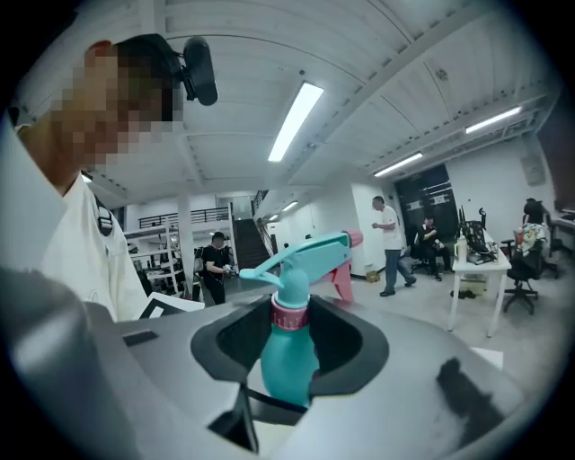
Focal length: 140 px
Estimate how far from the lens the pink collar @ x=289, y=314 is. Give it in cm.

approx. 9.2 cm

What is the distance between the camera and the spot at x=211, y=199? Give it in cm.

approx. 451.8 cm

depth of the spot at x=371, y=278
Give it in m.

approx. 2.812 m

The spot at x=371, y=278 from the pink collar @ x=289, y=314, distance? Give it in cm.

approx. 347.5 cm

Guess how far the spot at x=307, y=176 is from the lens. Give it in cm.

approx. 353.7 cm

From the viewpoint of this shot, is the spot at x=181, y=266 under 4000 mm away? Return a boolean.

true

